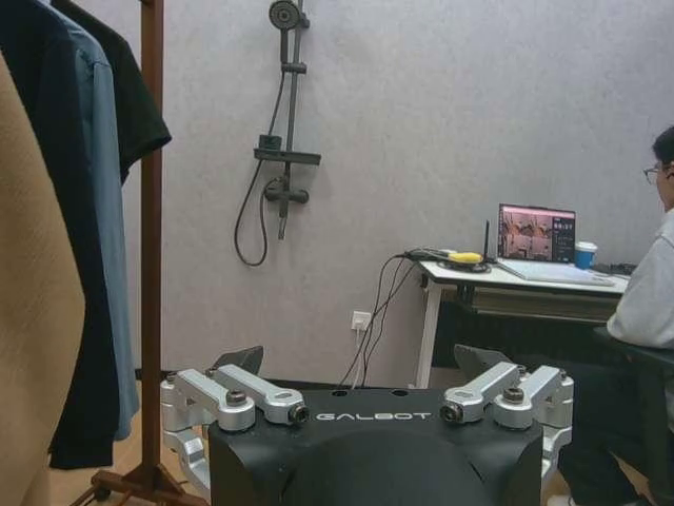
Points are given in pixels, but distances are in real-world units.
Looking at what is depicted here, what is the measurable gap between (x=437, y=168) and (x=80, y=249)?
4.998 feet

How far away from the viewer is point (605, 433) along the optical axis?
1.053m

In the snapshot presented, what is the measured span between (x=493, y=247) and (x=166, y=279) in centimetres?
145.2

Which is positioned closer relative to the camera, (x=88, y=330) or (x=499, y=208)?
(x=88, y=330)

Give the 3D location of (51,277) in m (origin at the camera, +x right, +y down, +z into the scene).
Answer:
(-0.297, 0.020, 0.425)

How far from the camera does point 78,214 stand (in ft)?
1.654

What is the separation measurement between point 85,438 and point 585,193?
1.961 m

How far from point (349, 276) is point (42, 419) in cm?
147.9

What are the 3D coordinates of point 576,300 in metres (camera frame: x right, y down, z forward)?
(0.805, 0.143, 1.406)

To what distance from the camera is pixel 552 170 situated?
5.878 feet

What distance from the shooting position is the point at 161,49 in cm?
97.6

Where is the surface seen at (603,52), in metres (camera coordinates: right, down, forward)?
(1.093, -0.853, 1.708)

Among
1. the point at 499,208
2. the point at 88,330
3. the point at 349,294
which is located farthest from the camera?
the point at 349,294

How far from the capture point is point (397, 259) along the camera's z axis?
184.4cm

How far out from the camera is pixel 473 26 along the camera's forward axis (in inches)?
66.41

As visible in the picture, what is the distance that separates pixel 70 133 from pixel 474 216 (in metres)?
1.617

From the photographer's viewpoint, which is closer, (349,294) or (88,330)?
(88,330)

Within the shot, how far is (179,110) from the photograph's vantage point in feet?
5.679

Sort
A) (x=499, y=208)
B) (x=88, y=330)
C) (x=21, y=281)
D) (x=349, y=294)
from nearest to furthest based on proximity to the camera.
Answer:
1. (x=21, y=281)
2. (x=88, y=330)
3. (x=499, y=208)
4. (x=349, y=294)

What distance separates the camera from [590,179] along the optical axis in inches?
70.82

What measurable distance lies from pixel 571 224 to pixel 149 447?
170.4cm

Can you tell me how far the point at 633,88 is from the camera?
173.4cm
